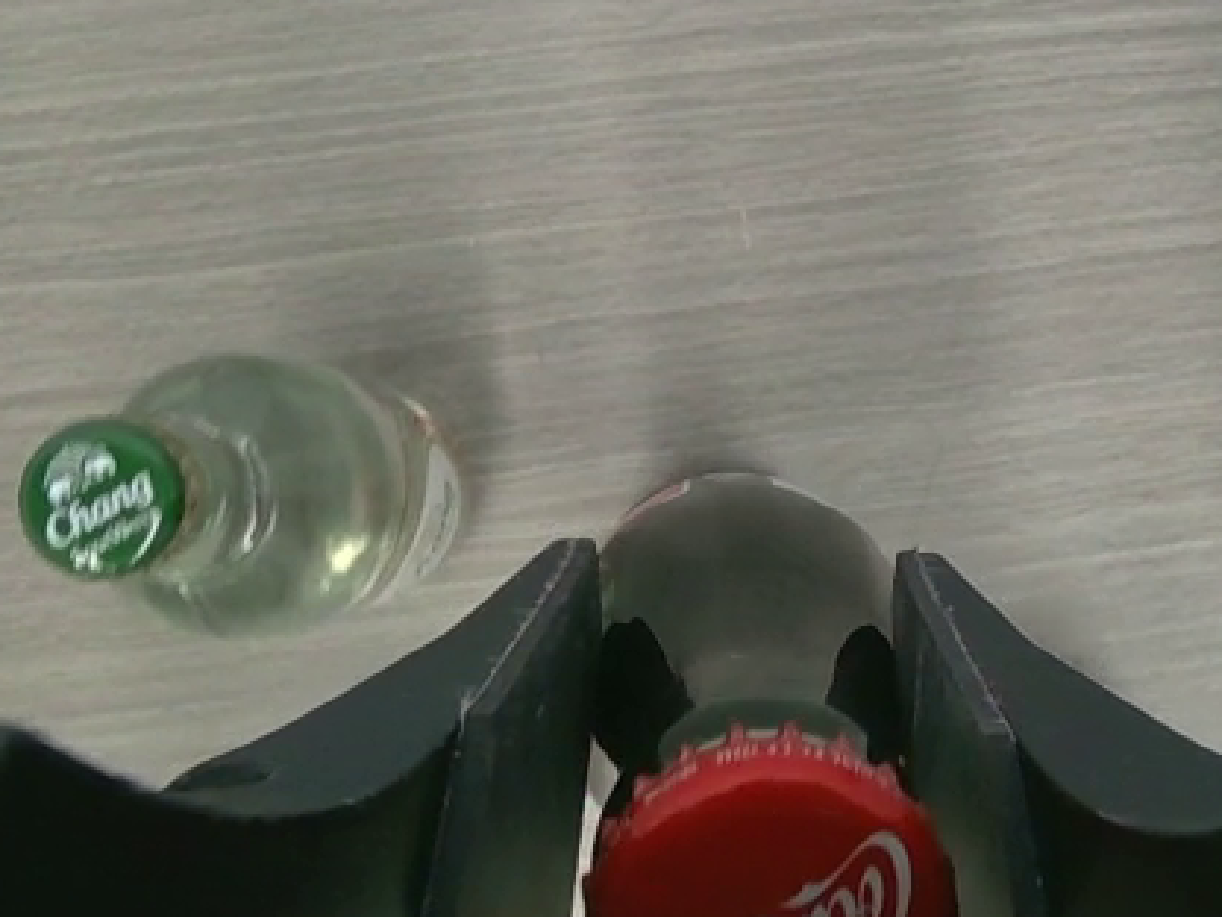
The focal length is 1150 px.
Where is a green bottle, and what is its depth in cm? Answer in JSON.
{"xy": [259, 495], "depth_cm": 21.9}
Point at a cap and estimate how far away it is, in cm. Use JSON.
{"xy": [104, 489], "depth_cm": 18.9}
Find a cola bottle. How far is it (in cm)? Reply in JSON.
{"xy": [771, 886], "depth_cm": 8.3}
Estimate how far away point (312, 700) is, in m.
0.352
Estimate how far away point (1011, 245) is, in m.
0.373
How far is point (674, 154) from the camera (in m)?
0.367
